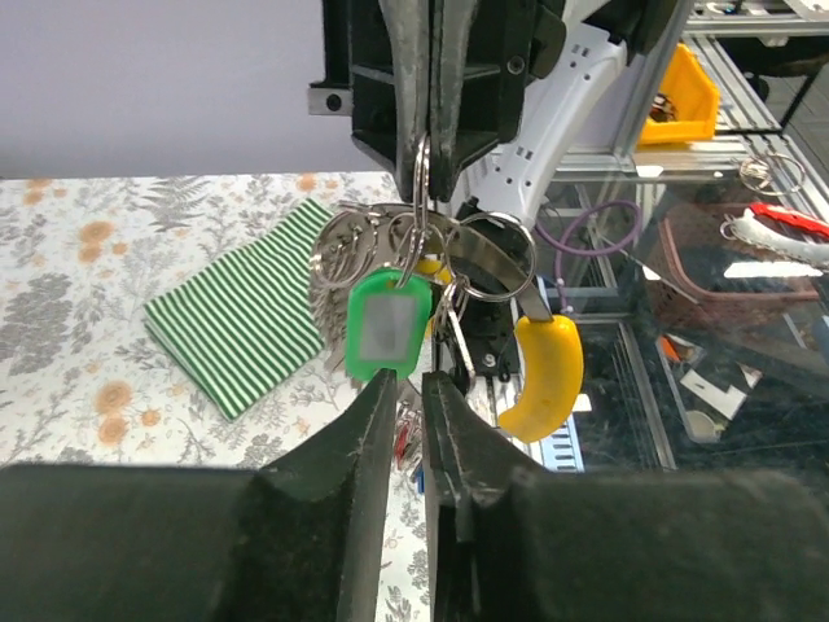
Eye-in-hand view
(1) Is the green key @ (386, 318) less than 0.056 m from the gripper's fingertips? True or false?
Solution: true
